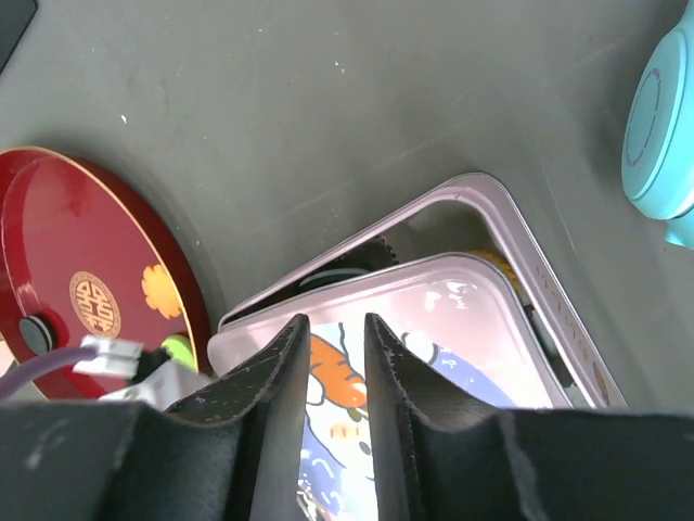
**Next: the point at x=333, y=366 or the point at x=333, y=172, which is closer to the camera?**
point at x=333, y=366

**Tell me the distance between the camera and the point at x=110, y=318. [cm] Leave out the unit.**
40.1

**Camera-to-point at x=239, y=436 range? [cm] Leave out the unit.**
4.9

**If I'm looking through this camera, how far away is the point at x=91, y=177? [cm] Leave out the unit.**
31.4

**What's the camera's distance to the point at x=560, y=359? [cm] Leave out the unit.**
16.6

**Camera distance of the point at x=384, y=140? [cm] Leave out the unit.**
23.6

